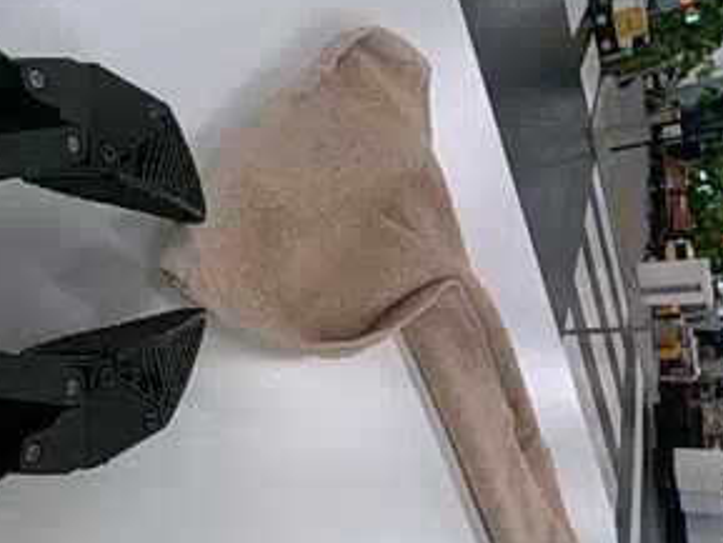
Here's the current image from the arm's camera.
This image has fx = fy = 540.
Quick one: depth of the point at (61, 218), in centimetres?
About 20 cm
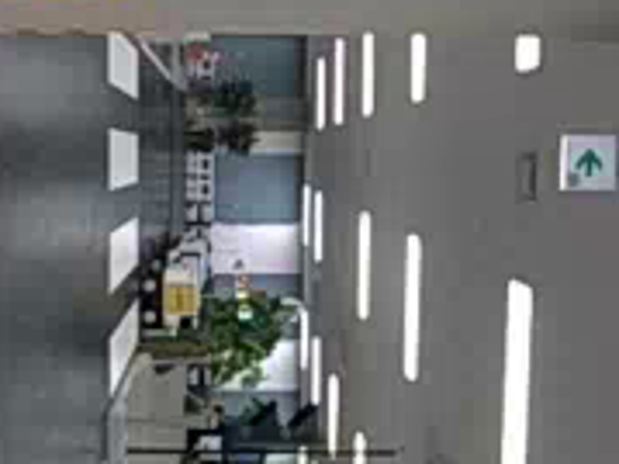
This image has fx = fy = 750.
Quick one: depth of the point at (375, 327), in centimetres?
About 821 cm
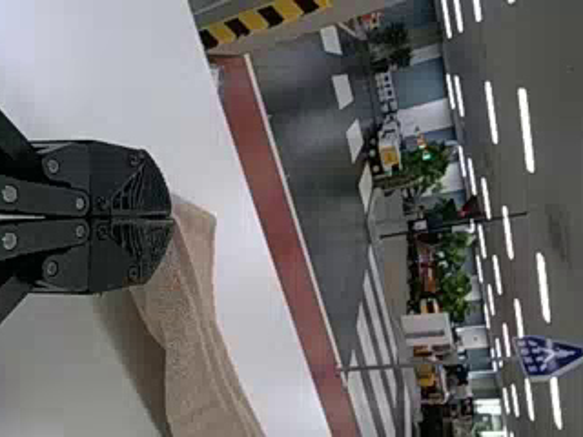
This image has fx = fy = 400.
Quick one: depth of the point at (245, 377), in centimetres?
About 52 cm
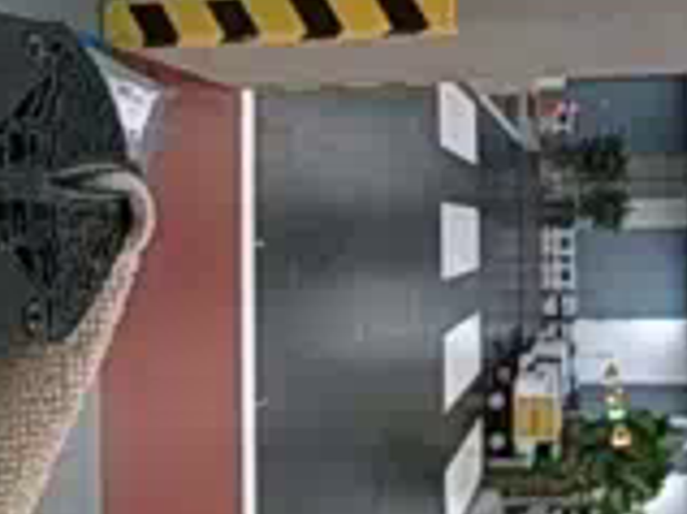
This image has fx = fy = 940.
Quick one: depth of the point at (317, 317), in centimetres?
About 377 cm
